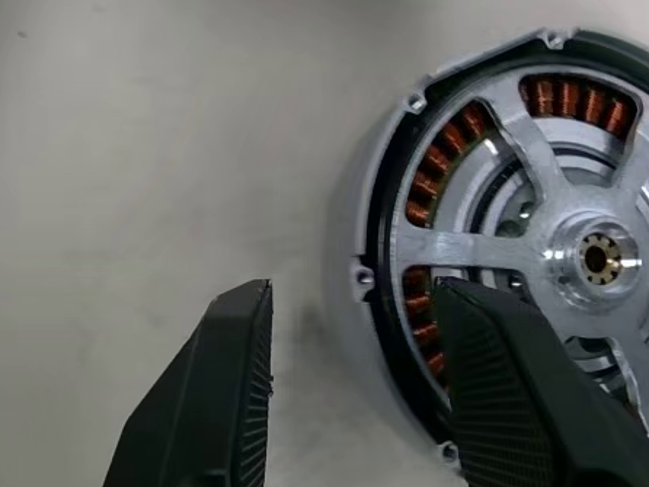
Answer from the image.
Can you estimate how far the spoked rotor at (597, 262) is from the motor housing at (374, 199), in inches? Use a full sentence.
Going straight from the motor housing at (374, 199) to the spoked rotor at (597, 262) covers 1.7 inches.
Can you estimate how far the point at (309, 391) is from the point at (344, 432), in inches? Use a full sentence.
Going straight from the point at (344, 432) to the point at (309, 391) covers 0.4 inches.
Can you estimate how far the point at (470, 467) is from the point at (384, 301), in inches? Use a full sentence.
Going straight from the point at (384, 301) to the point at (470, 467) covers 1.3 inches.
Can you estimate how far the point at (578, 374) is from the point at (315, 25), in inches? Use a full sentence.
Going straight from the point at (315, 25) to the point at (578, 374) covers 3.9 inches.
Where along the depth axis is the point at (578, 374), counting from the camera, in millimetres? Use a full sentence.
Along the camera's viewing axis, the point at (578, 374) is 68 millimetres out.
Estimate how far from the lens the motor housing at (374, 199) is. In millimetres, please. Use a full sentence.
In camera coordinates, the motor housing at (374, 199) has a depth of 111 millimetres.
